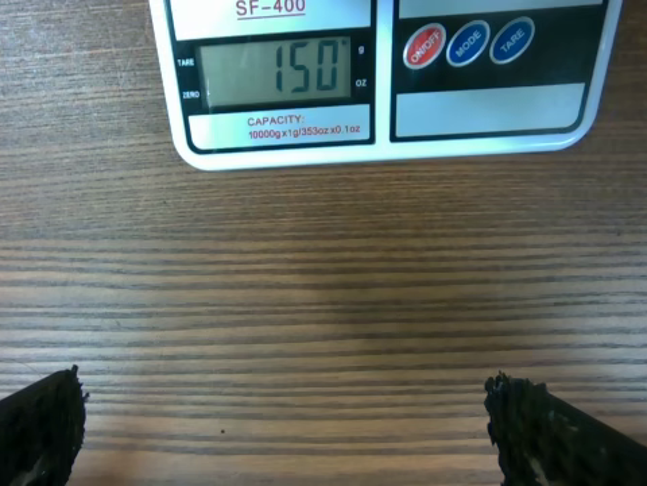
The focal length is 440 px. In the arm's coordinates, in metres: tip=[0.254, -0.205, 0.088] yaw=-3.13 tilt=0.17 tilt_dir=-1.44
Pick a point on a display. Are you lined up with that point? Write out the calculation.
Display: pixel (258, 73)
Where the gripper would land: (299, 257)
Error right in the picture ~ -0.015 m
Error up in the picture ~ 0.072 m
Picture right, in the arm's axes = (cos(yaw), sin(yaw)) = (cos(-3.13), sin(-3.13)) = (-1.000, -0.012)
Picture up, in the arm's axes = (-sin(yaw), cos(yaw)) = (0.012, -1.000)
Move = error right * picture right + error up * picture up = -0.015 * (-1.000, -0.012) + 0.072 * (0.012, -1.000) = (0.016, -0.072) m
New position = tip + move = (0.254, -0.205) + (0.016, -0.072) = (0.270, -0.277) m
Length of the move = sqrt(0.016**2 + (-0.072)**2) = 0.074 m
Lined up (within 0.02 m)? 0.074 >= 0.02, so no
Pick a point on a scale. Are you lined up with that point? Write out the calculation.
Scale: pixel (312, 81)
Where the gripper would land: (299, 257)
Error right in the picture ~ 0.004 m
Error up in the picture ~ 0.070 m
Picture right, in the arm's axes = (cos(yaw), sin(yaw)) = (cos(-3.13), sin(-3.13)) = (-1.000, -0.012)
Picture up, in the arm's axes = (-sin(yaw), cos(yaw)) = (0.012, -1.000)
Move = error right * picture right + error up * picture up = 0.004 * (-1.000, -0.012) + 0.070 * (0.012, -1.000) = (-0.003, -0.070) m
New position = tip + move = (0.254, -0.205) + (-0.003, -0.070) = (0.251, -0.275) m
Length of the move = sqrt((-0.003)**2 + (-0.070)**2) = 0.070 m
Lined up (within 0.02 m)? 0.070 >= 0.02, so no
